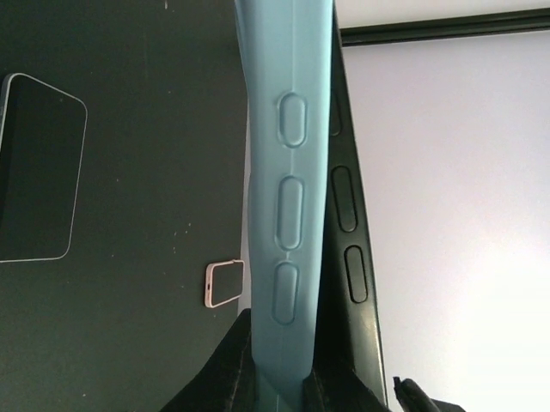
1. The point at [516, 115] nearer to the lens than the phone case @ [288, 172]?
nope
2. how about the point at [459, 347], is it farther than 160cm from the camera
nope
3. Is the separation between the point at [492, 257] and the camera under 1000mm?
yep
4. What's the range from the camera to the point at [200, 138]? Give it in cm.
Roughly 54.4cm from the viewpoint.
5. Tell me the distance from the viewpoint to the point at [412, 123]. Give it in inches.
The point at [412, 123] sits about 27.7in away.
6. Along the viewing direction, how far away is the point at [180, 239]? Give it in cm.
The depth is 49.9cm.
